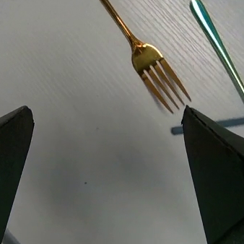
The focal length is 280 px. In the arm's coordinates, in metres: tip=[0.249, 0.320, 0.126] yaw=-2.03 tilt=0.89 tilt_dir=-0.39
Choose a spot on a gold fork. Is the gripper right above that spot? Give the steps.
Gold fork: pixel (147, 57)
Going straight down, the gripper lands at: (122, 100)
Offset right in the picture ≈ 0.022 m
Offset up in the picture ≈ 0.039 m
Picture right, in the arm's axes = (cos(yaw), sin(yaw)) = (cos(-2.03), sin(-2.03)) = (-0.443, -0.896)
Picture up, in the arm's axes = (-sin(yaw), cos(yaw)) = (0.896, -0.443)
Move = offset right × picture right + offset up × picture up = 0.022 × (-0.443, -0.896) + 0.039 × (0.896, -0.443) = (0.025, -0.037) m
Goal = tip + move = (0.249, 0.320) + (0.025, -0.037) = (0.274, 0.283) m
Distance to move = √(0.025² + (-0.037)²) = 0.045 m
Lined up (within 0.02 m)? 0.045 ≥ 0.02, so no
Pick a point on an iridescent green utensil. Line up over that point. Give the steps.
Iridescent green utensil: pixel (226, 62)
Going straight down, the gripper lands at: (122, 100)
Offset right in the picture ≈ 0.091 m
Offset up in the picture ≈ 0.034 m
Picture right, in the arm's axes = (cos(yaw), sin(yaw)) = (cos(-2.03), sin(-2.03)) = (-0.443, -0.896)
Picture up, in the arm's axes = (-sin(yaw), cos(yaw)) = (0.896, -0.443)
Move = offset right × picture right + offset up × picture up = 0.091 × (-0.443, -0.896) + 0.034 × (0.896, -0.443) = (-0.010, -0.097) m
Goal = tip + move = (0.249, 0.320) + (-0.010, -0.097) = (0.239, 0.223) m
Distance to move = √((-0.010)² + (-0.097)²) = 0.098 m
Already lined up (within 0.02 m)? 0.098 ≥ 0.02, so no
